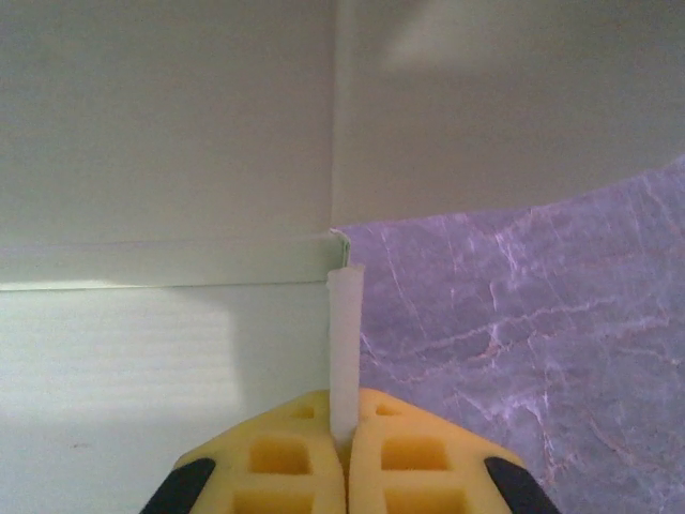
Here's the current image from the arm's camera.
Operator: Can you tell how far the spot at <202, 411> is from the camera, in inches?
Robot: around 6.0 inches
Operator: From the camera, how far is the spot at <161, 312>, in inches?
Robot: around 6.7 inches
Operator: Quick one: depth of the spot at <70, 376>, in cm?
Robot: around 15.7 centimetres
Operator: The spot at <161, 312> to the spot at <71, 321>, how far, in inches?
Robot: around 1.4 inches
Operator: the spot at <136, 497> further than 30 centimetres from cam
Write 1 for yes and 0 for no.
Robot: 0
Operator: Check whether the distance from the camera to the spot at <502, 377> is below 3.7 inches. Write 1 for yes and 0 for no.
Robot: 0
